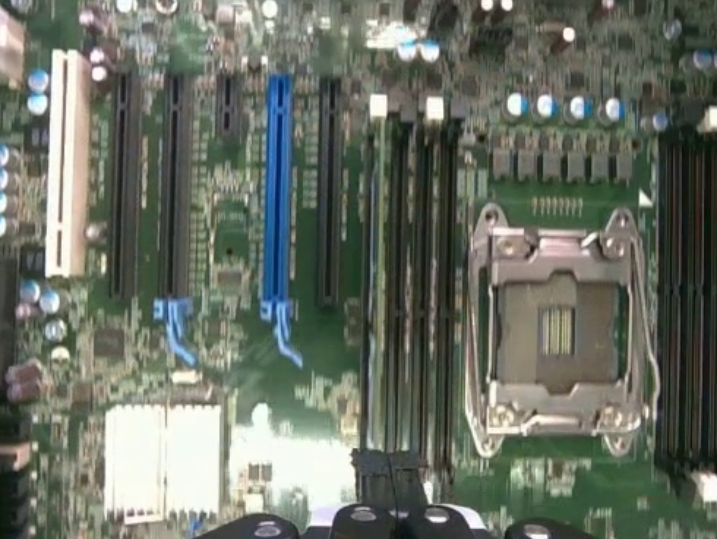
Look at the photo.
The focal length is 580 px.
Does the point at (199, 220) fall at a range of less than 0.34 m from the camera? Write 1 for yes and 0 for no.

1

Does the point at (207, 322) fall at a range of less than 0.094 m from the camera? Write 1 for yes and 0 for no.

0

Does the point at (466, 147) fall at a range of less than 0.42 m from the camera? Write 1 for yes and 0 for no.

1

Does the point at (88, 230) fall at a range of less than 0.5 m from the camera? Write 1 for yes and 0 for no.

1

